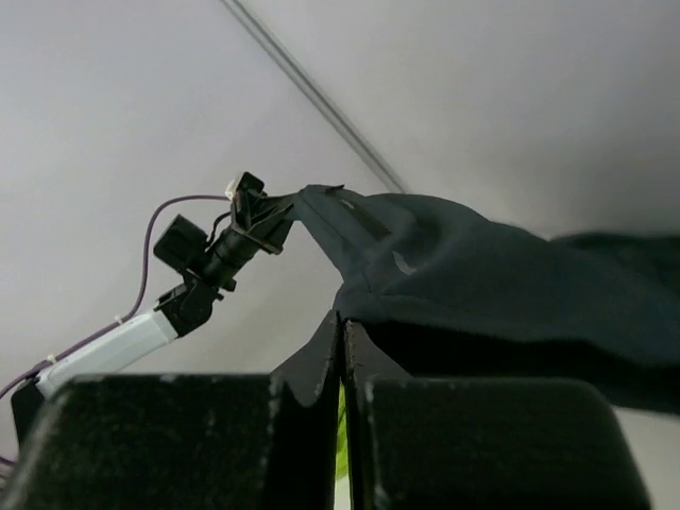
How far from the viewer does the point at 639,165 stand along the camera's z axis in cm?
45.2

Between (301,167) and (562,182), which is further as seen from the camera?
(301,167)

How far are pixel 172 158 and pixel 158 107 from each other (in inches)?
3.88

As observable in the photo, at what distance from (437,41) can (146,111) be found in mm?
569

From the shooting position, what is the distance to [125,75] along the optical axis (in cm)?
77.4

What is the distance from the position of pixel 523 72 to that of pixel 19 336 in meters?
0.970

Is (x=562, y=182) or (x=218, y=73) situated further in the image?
(x=218, y=73)

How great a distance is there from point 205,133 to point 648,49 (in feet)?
2.427

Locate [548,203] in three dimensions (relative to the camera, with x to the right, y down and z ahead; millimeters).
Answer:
(313, -74, 628)

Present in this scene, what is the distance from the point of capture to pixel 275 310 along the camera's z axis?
994 millimetres

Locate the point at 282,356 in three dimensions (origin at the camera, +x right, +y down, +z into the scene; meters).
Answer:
(-0.152, 0.258, 1.026)

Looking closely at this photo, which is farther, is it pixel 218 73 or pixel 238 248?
pixel 218 73

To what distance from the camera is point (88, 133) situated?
77.1 cm

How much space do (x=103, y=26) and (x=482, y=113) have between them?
26.89 inches

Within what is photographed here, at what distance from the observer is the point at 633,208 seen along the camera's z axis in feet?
1.666

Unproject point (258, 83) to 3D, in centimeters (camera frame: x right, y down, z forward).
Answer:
(-17.7, -35.2, 86.6)

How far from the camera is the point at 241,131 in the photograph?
87.5 centimetres

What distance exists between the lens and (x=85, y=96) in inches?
29.82

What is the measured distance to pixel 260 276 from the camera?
964 millimetres

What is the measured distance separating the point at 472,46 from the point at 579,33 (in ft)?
0.438

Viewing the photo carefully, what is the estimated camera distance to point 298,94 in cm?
90.2
